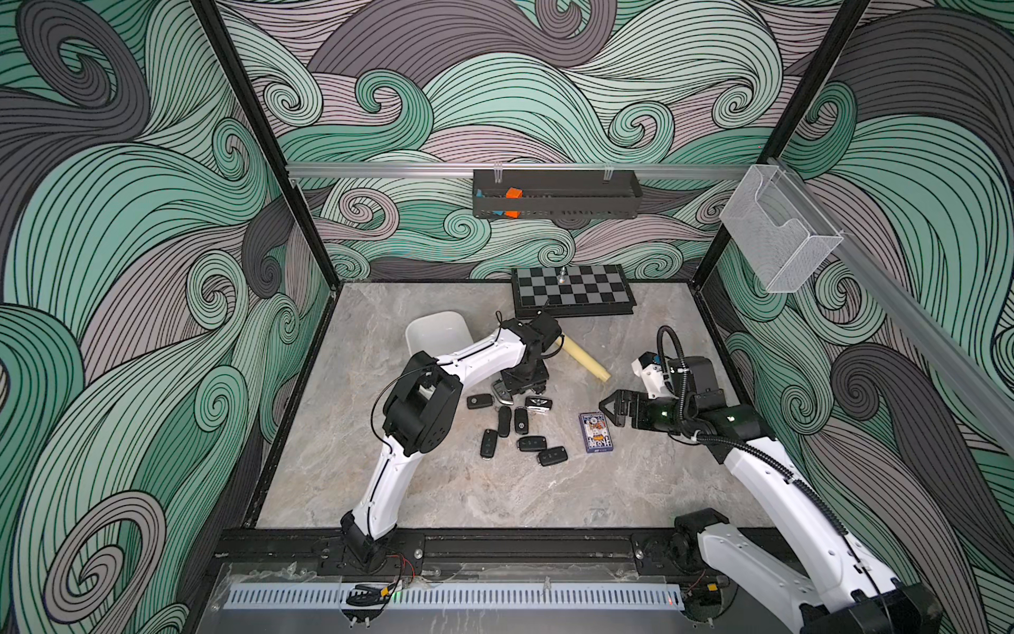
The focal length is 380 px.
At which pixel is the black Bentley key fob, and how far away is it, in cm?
(533, 402), 95.2 cm
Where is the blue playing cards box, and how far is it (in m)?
(594, 425), 0.903 m
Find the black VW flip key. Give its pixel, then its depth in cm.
(522, 419), 92.5 cm
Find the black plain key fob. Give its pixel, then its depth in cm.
(505, 412), 93.6 cm
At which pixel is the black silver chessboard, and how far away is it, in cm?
(549, 291), 116.3 cm
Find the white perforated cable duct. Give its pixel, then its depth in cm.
(539, 597), 70.7 cm
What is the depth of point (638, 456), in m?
0.879
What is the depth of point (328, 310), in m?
1.227
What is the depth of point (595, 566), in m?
0.733
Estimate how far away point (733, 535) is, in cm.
60.9
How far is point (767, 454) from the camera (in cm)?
48.5
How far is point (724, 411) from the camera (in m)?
0.548
